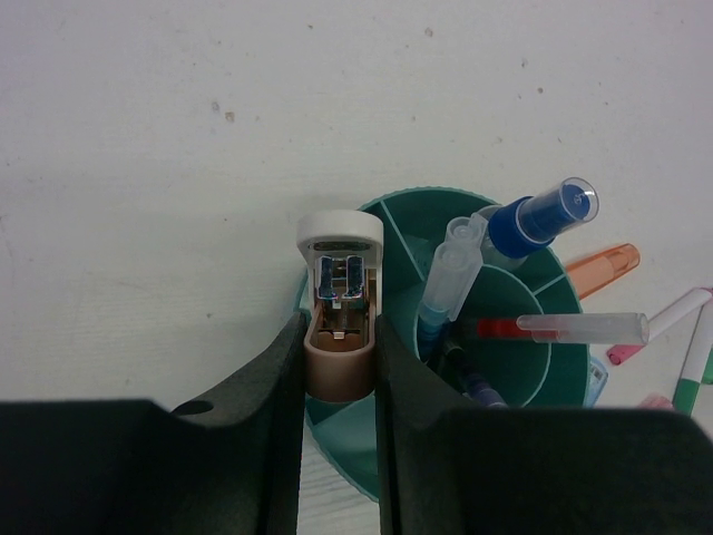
Tell me the sideways distance I'd have to cover to line up with the blue-capped bottle. [inches] Positive means right.
2.8
You're trying to reach the pink marker at pixel (694, 301). Move left or right?
right
What is the depth gap between the gripper fingertips and the blue-capped bottle, along the approach direction only, in inches?
1.6
Along the direction of approach, how far does the pink marker at pixel (694, 301) lie ahead of the tips, in inches?
5.6
